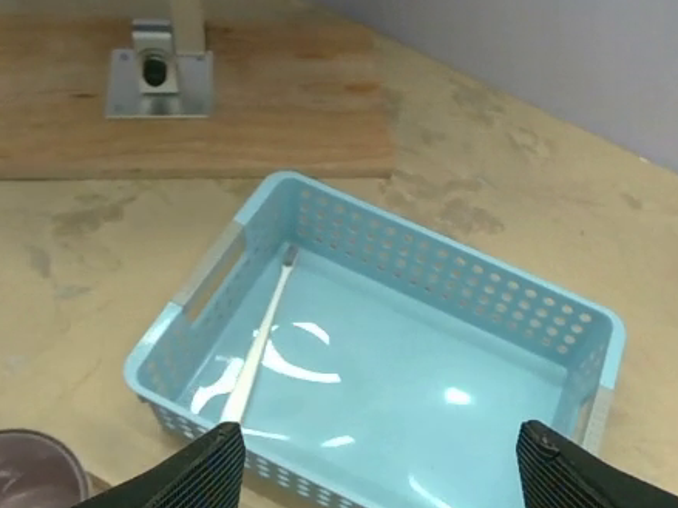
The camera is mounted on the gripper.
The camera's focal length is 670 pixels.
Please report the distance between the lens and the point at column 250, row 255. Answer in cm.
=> Roughly 53.5 cm
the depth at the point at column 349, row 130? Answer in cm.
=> Roughly 66.9 cm
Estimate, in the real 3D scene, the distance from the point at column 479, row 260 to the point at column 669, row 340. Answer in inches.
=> Roughly 8.2 in
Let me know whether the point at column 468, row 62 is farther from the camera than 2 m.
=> No
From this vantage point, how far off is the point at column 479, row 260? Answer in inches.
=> Roughly 19.9 in
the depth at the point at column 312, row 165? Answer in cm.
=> Roughly 63.8 cm
